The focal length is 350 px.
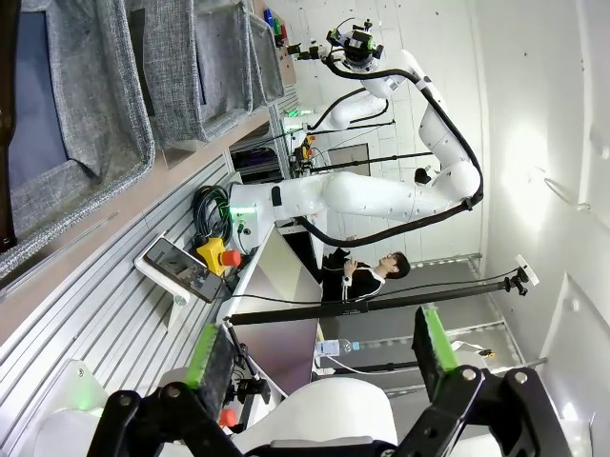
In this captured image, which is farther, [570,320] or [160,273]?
[570,320]

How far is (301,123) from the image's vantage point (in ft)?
6.454

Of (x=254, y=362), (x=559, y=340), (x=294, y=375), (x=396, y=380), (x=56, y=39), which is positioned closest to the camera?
(x=56, y=39)

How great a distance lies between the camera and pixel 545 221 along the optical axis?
7.245 feet

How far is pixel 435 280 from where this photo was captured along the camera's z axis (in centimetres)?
373.7

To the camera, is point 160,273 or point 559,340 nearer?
point 160,273

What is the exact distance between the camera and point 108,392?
16.33 inches

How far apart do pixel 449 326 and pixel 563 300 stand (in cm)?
127.8

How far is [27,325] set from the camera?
0.991 feet

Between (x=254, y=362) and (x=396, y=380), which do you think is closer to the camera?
(x=254, y=362)

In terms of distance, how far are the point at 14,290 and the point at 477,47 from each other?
11.989ft

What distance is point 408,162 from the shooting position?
11.140ft

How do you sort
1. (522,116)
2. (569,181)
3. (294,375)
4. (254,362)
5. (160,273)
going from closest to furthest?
(160,273)
(254,362)
(294,375)
(569,181)
(522,116)

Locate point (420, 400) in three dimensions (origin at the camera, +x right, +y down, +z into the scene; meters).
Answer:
(0.987, 1.429, 2.596)

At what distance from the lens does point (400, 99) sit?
3091 mm

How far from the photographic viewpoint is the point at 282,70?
217.5 cm

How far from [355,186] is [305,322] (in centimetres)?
48.0

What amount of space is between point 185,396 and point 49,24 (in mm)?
334

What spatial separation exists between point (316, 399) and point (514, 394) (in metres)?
0.231

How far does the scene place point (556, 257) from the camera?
2.091m

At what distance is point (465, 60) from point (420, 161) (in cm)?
115.6

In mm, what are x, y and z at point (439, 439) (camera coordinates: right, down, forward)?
(32, 49, 68)

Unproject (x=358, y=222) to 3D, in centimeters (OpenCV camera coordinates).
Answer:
(58.7, -12.3, 375.3)
